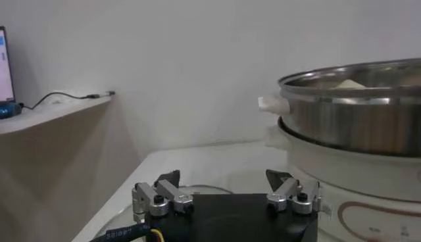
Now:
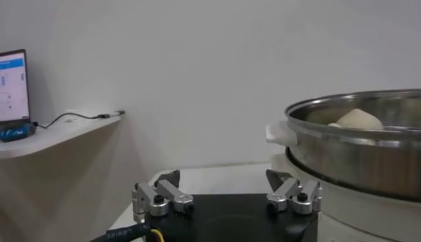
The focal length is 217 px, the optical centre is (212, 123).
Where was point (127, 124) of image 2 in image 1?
[118, 105]
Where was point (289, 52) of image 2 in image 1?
[282, 28]
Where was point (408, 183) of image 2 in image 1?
[396, 139]
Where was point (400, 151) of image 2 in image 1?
[390, 107]
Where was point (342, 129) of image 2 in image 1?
[334, 90]
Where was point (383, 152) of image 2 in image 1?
[374, 110]
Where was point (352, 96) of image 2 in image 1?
[344, 69]
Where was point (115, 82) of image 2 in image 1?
[103, 61]
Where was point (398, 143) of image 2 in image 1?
[389, 99]
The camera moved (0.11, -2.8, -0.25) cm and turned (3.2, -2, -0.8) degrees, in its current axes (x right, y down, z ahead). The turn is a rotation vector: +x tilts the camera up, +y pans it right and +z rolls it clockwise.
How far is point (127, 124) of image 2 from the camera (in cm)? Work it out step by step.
In image 1: (118, 105)
Lens distortion: small
With the camera's turn undone = (118, 105) rotated by (-3.2, 2, 0.8) degrees = (127, 116)
Disparity in y = 116 - 124 = -8 px, too small to triangulate
Estimated depth: about 73.6 cm
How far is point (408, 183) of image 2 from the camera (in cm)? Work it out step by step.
In image 1: (396, 139)
Lens distortion: small
With the camera's turn undone = (396, 139) rotated by (-3.2, 2, 0.8) degrees = (410, 155)
Disparity in y = 155 - 183 = -28 px
Pixels from centre = 155 - 123 = 32 px
Depth = (focal length * move down - pixels from centre * move ahead) / disparity = (217 * (-2.8) - 32 * (-0.25)) / (-28) = (-607.6 - (-8)) / (-28) = -599.6 / (-28) = 21.4 cm
